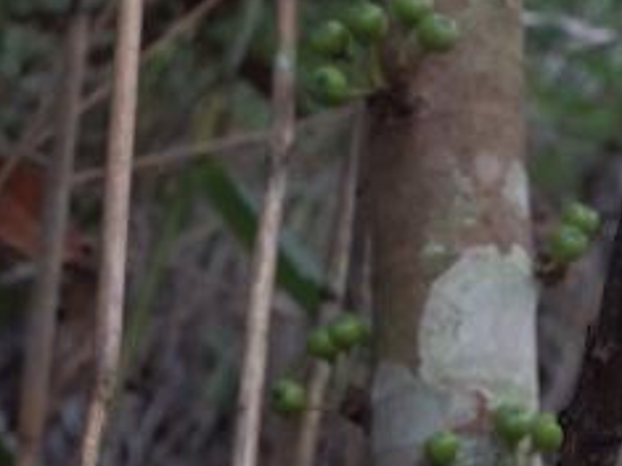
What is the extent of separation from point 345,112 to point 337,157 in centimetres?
34

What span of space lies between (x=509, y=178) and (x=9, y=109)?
1.19 m

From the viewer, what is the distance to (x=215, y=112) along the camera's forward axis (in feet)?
6.51

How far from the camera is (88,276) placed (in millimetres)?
1841

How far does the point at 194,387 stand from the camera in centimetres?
230

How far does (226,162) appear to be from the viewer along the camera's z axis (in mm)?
1881

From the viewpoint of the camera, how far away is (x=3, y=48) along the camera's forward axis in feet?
7.48

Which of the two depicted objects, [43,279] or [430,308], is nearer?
[430,308]

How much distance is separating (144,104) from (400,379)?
99 centimetres

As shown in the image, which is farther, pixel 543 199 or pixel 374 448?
pixel 543 199

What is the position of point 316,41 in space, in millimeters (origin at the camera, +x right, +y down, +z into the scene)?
(3, -102, 1179)

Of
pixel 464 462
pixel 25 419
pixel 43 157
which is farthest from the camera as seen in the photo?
pixel 43 157

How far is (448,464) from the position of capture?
1.11 m

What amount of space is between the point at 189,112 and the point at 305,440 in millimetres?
725

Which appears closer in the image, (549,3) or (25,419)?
(25,419)

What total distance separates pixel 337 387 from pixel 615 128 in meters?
1.12

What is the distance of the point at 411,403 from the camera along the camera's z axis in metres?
1.15

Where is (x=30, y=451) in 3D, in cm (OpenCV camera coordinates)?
(-18, 14, 147)

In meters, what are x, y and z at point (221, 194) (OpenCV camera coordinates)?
(-0.07, -0.03, 1.71)

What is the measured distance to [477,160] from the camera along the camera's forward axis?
118cm

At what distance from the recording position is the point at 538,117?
92.2 inches

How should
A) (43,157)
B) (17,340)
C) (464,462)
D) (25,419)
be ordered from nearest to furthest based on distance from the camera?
1. (464,462)
2. (25,419)
3. (43,157)
4. (17,340)

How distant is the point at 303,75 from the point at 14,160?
1.24 ft
